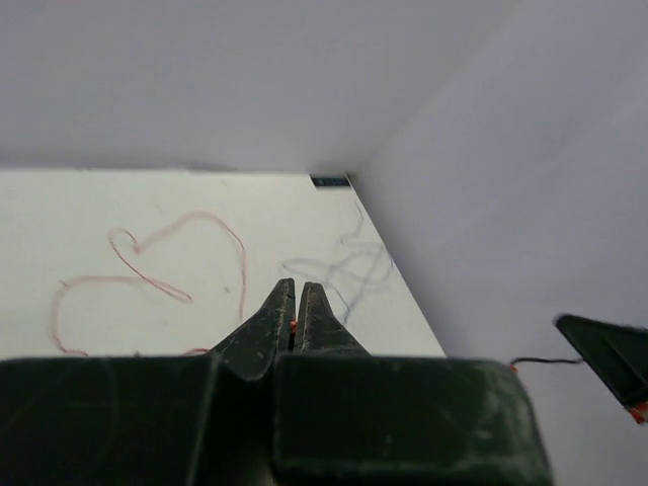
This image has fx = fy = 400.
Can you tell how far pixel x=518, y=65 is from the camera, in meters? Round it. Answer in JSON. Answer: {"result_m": 0.66}
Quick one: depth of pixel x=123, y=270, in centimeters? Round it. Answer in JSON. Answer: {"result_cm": 52}
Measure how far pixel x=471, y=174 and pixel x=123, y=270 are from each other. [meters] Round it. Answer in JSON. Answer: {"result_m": 0.61}
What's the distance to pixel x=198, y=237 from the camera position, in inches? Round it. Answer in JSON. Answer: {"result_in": 24}
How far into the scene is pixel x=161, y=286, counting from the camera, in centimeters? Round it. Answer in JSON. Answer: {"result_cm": 53}
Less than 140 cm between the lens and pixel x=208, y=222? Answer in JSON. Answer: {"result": true}
